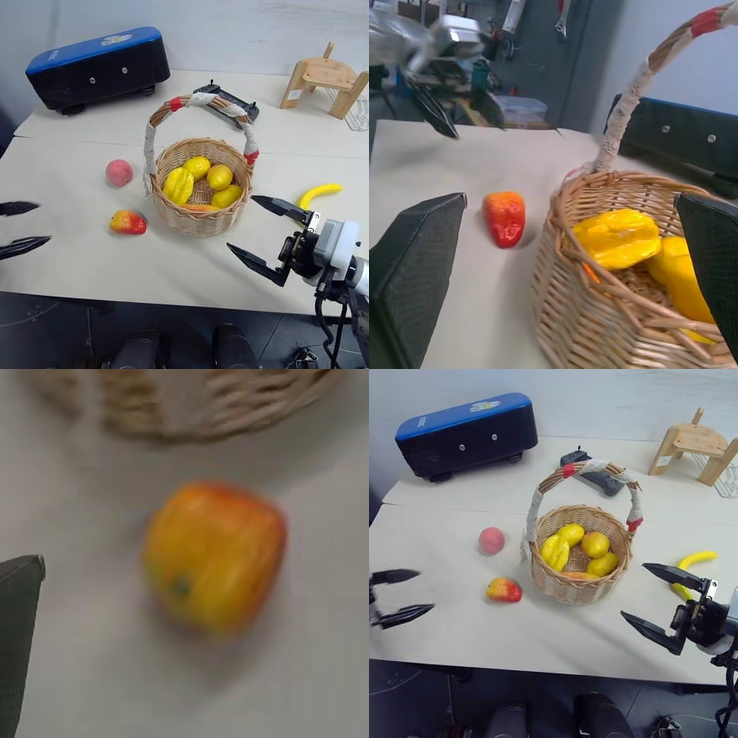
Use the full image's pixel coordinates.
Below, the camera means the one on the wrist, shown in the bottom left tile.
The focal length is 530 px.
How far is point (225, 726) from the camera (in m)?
0.181
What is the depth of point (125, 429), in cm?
27.3
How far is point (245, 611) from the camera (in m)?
0.175
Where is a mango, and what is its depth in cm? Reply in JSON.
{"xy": [214, 555], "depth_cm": 17.5}
